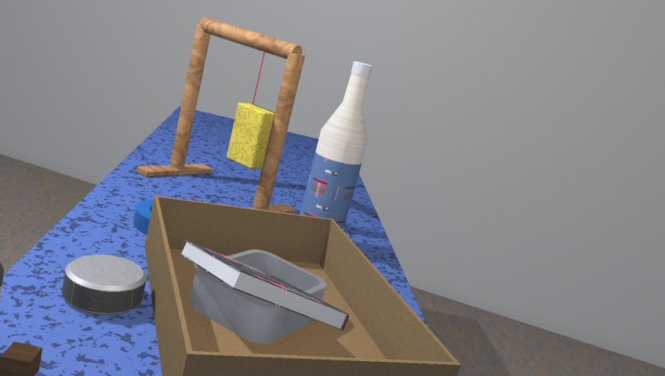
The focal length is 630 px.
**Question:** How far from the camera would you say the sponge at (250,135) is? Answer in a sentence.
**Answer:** It's 1056 mm away.

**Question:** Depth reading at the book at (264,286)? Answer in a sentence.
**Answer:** Its depth is about 599 mm.

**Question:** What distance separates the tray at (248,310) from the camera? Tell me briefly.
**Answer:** Depth: 684 mm.

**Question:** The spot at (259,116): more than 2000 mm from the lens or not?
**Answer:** No

